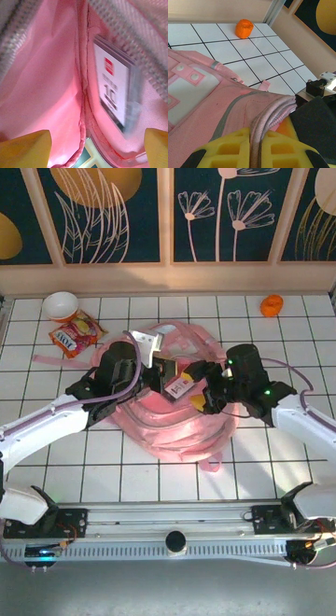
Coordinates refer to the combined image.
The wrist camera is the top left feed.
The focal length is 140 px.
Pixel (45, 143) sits 8.5 centimeters from the camera.
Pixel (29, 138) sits 8.0 centimeters from the camera.
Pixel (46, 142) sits 8.8 centimeters from the camera.
